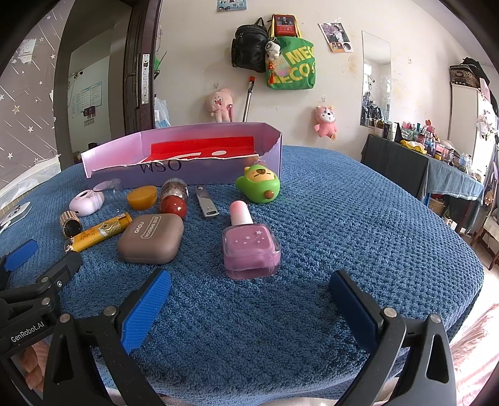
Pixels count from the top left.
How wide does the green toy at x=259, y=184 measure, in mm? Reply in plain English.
43 millimeters
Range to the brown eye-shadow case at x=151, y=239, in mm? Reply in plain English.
118 millimeters from the camera.
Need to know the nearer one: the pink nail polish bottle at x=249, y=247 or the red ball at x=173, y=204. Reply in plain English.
Closer: the pink nail polish bottle
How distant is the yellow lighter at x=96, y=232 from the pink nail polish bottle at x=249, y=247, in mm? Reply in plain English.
143 millimeters
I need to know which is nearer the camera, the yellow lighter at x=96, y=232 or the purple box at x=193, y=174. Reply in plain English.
The yellow lighter is in front.
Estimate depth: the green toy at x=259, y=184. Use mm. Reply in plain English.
Estimated at 188 millimeters.
